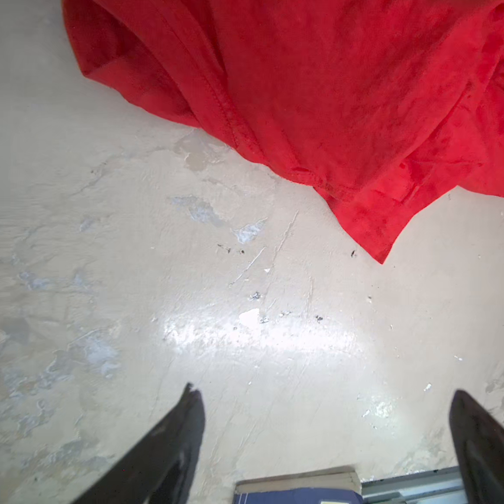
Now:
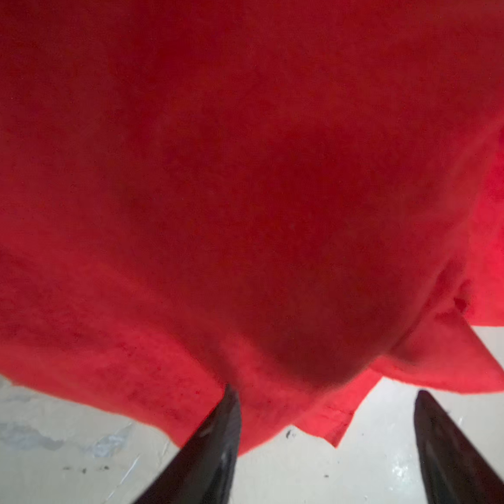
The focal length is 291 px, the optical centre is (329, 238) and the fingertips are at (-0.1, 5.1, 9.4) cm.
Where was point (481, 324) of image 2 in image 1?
[462, 185]
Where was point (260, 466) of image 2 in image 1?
[333, 276]
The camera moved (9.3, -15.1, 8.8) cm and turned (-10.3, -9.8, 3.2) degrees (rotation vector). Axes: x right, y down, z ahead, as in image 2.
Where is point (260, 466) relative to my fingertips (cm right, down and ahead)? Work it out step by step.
Same point in image 1: (333, 276)
Lens distortion: small
With the camera's turn undone = (333, 276) rotated by (10.3, 9.8, -3.2) degrees = (384, 222)
Parallax in y = 222 − 466 = -244 px
Pixels from centre = 222 − 238 = -16 px
Depth = (focal length × move down − pixels from centre × move ahead) ÷ parallax = (291 × (-15.1) − (-16) × 8.8) ÷ (-244) = (-4394.1 − (-140.8)) ÷ (-244) = -4253.3 ÷ (-244) = 17.4 cm
Right of the camera ≈ -4.1 cm
Down from the camera ≈ 12.8 cm
Offset = (right, down, depth) − fingertips = (-4.1, 12.8, 17.4) − (-0.1, 5.1, 9.4) = (-4.0, 7.7, 8.0) cm
Is that point where the fingertips would close? no
